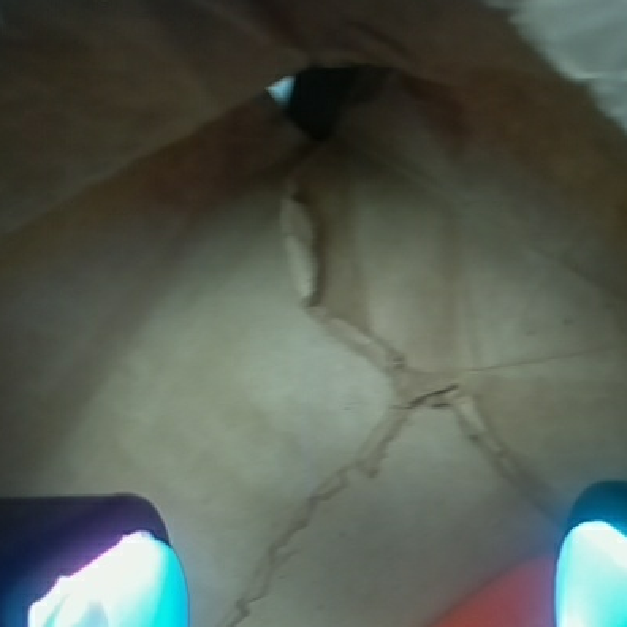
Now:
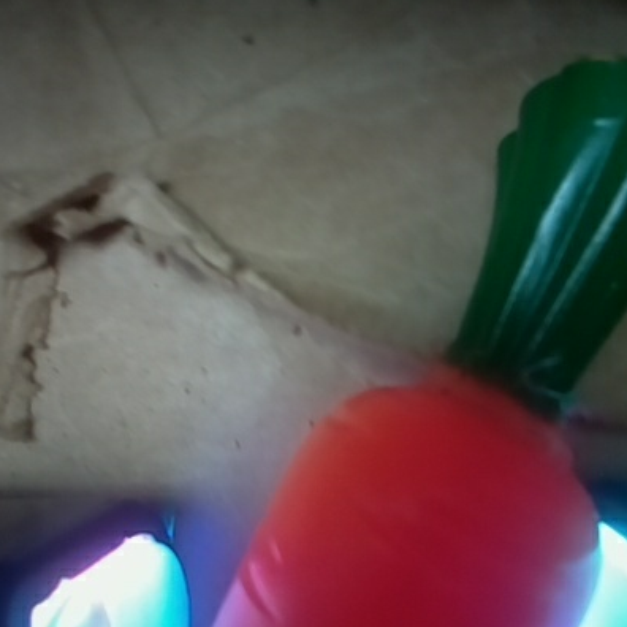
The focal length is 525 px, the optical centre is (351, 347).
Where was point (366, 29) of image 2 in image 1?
[589, 349]
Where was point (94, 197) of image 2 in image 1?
[445, 391]
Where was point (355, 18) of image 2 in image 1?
[586, 342]
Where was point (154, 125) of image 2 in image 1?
[477, 363]
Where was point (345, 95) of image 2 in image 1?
[568, 378]
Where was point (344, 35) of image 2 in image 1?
[577, 349]
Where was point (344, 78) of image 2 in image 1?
[570, 370]
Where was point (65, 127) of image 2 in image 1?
[437, 349]
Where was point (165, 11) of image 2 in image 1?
[498, 309]
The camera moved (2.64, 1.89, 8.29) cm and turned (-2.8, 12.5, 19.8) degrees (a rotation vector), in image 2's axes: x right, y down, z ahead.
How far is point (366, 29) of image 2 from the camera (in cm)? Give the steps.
Match in image 1: (589, 349)
Lens distortion: too large to triangulate
Estimated depth ~ 6.8 cm
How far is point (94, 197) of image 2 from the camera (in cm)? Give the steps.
Match in image 1: (445, 391)
Lens distortion: too large to triangulate
Estimated depth ~ 6.5 cm
